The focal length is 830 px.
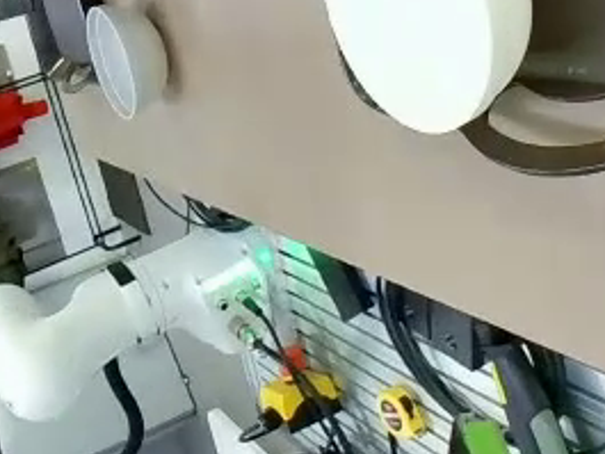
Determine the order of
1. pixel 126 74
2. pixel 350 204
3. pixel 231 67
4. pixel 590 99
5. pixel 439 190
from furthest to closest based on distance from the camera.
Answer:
pixel 126 74, pixel 231 67, pixel 350 204, pixel 439 190, pixel 590 99

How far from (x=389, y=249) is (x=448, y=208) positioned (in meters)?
0.083

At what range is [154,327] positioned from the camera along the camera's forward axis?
108.2cm

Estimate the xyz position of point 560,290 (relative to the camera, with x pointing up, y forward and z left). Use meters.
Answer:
(-0.033, 0.412, -0.133)

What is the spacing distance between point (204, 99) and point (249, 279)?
1.379 ft

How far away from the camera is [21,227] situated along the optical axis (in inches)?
170.09

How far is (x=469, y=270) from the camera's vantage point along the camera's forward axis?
473 millimetres

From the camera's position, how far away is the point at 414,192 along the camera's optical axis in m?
0.492

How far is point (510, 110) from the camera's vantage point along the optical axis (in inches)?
14.97

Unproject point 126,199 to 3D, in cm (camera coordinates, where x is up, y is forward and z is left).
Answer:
(15.1, 448.5, 96.3)

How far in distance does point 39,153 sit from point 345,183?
13.228ft

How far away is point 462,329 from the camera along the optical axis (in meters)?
0.740

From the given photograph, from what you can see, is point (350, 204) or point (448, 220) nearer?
point (448, 220)

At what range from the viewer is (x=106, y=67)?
0.788 meters

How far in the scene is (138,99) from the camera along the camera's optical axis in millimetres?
716

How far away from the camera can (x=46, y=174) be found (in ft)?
14.255

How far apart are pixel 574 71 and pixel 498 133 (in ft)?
0.147

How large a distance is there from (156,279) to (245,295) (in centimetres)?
12.0

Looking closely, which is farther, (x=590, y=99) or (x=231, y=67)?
(x=231, y=67)

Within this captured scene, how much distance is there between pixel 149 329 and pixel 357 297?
1.057 ft

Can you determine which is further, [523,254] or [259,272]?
[259,272]

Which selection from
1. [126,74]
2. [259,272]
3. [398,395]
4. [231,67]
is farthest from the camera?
[259,272]

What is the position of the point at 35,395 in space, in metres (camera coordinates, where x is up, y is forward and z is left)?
(-0.209, 0.967, 0.325)
